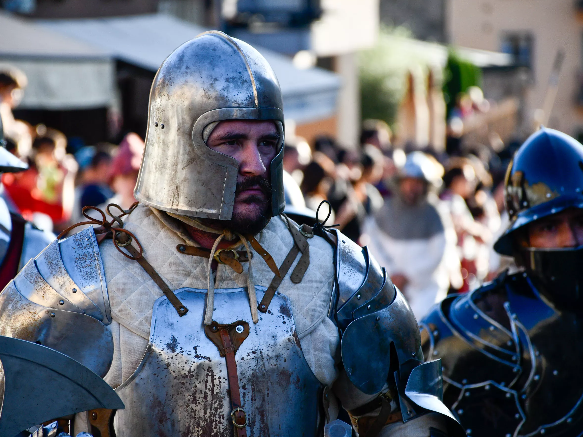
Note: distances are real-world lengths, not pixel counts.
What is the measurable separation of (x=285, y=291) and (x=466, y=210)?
11753mm

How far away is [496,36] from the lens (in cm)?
7232

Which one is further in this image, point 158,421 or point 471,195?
point 471,195

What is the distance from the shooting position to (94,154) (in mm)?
13505

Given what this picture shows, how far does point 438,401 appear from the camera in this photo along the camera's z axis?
18.7 ft

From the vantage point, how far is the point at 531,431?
6983mm

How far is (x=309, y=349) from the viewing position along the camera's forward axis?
5.32 meters

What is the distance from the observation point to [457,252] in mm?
15761

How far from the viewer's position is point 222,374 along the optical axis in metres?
5.06

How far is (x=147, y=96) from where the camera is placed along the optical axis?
83.8 feet

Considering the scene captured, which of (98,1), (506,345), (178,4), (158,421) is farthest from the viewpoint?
(178,4)

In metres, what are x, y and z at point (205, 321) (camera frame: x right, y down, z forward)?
(-0.24, 0.29, 5.12)

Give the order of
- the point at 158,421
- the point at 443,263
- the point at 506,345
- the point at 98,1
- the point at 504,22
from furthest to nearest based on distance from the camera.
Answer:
the point at 504,22, the point at 98,1, the point at 443,263, the point at 506,345, the point at 158,421

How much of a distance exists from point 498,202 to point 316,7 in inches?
739

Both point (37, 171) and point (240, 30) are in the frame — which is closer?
point (37, 171)

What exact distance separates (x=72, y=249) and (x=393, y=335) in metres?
1.05

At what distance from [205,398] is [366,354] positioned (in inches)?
25.3

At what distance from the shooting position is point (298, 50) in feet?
108

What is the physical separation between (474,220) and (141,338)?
43.6 feet

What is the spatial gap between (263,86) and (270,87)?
51mm

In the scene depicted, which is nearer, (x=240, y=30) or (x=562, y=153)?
(x=562, y=153)

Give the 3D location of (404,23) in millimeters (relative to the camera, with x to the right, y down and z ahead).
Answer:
(4593, -7953, 75102)

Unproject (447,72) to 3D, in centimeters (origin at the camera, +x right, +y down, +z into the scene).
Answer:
(506, -474, 5985)
